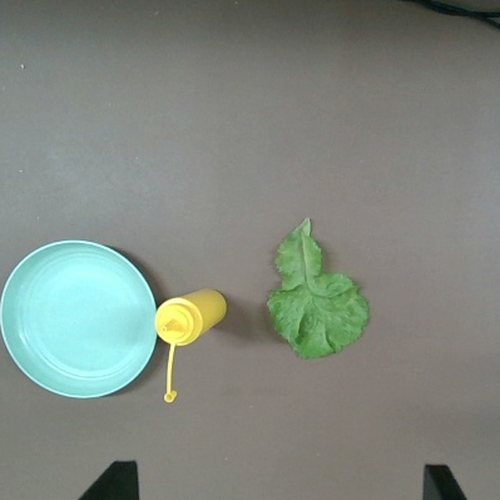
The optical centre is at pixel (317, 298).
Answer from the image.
- With x right, y down, z forward as the camera axes, give the position of the lettuce leaf relative to the gripper's fingertips in inches.
= (0.5, -1.8, 17.3)
- Please determine the vector pointing from the gripper's fingertips to the yellow squeeze bottle, with components in inches along the camera axes (x right, y down, z forward).
= (-4.6, -1.7, 11.9)
